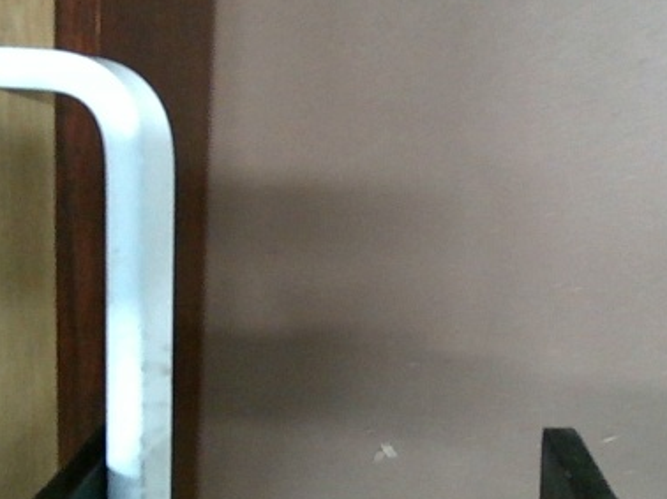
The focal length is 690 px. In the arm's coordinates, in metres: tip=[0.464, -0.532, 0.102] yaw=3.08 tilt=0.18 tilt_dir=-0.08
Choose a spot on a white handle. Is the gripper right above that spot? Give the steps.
White handle: pixel (124, 104)
Going straight down, the gripper lands at: (408, 336)
Gap right in the picture ≈ -0.030 m
Gap up in the picture ≈ 0.084 m
Picture right, in the arm's axes = (cos(yaw), sin(yaw)) = (cos(3.08), sin(3.08)) = (-0.998, 0.062)
Picture up, in the arm's axes = (-sin(yaw), cos(yaw)) = (-0.062, -0.998)
Move = gap right * picture right + gap up * picture up = -0.030 * (-0.998, 0.062) + 0.084 * (-0.062, -0.998) = (0.025, -0.086) m
Target = tip + move = (0.464, -0.532) + (0.025, -0.086) = (0.489, -0.618) m
Length of the move = sqrt(0.025^2 + (-0.086)^2) = 0.090 m
Lined up (within 0.02 m)? 0.090 >= 0.02, so no
